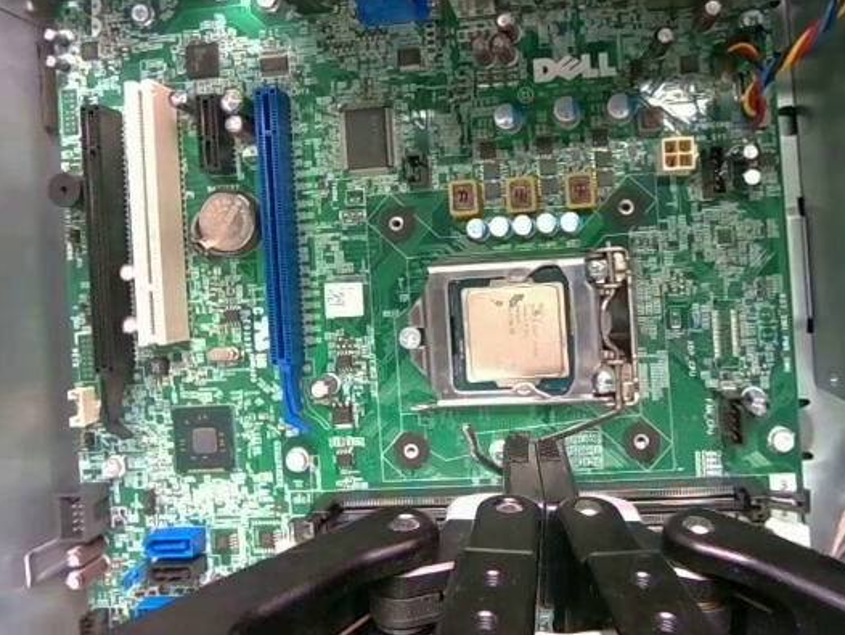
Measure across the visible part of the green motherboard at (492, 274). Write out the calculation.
Actual span ≈ 24.6 cm
Opposite edges: (70, 307), (786, 252)
Apparent span = √((786 − 70)² + (307 − 252)²) = 718 px
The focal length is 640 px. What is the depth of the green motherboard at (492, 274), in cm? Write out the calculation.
Distance = focal length × actual span / apparent span = 640 × 24.6 / 718 = 21.9 cm
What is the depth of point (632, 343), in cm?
20.3
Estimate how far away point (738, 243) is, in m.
0.203
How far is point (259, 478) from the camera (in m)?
0.218
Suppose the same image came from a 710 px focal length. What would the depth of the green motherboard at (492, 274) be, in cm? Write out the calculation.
Distance = focal length × actual span / apparent span = 710 × 24.6 / 718 = 24.3 cm
